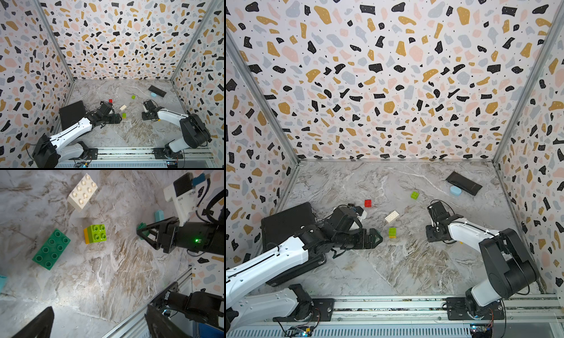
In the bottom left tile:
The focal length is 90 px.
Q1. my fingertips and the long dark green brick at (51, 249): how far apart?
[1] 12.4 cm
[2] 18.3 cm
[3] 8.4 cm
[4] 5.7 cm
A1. 1

